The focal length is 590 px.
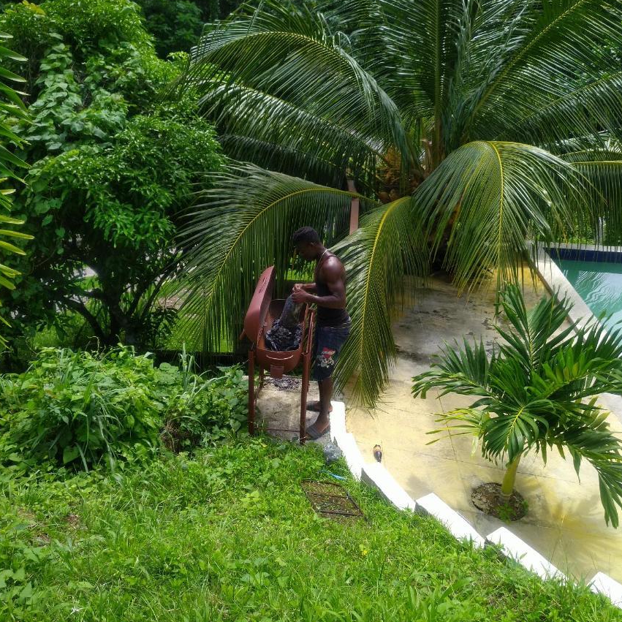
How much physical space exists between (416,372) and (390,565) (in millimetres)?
3199

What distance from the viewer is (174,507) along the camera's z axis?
306 centimetres

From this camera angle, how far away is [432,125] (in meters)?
7.18

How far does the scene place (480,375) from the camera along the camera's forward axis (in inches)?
159

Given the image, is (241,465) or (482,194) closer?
(241,465)

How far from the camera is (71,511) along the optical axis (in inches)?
116

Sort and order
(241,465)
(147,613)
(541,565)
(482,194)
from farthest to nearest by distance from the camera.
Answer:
(482,194) > (241,465) > (541,565) > (147,613)

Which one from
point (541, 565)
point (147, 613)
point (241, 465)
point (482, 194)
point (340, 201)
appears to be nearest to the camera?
point (147, 613)

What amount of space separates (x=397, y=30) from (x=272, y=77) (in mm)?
1662

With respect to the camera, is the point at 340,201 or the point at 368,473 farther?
the point at 340,201

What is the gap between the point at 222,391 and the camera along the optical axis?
4169 millimetres

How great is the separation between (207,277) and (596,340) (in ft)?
9.77

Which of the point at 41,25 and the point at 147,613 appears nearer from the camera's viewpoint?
the point at 147,613

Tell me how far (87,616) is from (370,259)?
11.7ft

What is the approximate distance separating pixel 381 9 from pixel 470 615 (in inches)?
234

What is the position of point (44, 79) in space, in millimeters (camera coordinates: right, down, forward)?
(-2399, -2083, 5278)

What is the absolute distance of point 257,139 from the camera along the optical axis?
6496 mm

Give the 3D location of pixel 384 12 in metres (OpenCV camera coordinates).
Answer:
(0.78, -3.17, 6.26)

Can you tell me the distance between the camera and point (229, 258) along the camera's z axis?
4.99m

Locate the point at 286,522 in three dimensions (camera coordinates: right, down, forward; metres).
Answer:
(-0.13, 1.08, 2.97)

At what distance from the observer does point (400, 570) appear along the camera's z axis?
8.53 feet

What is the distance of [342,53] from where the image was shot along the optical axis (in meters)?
5.51

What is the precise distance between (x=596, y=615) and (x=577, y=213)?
13.9 ft
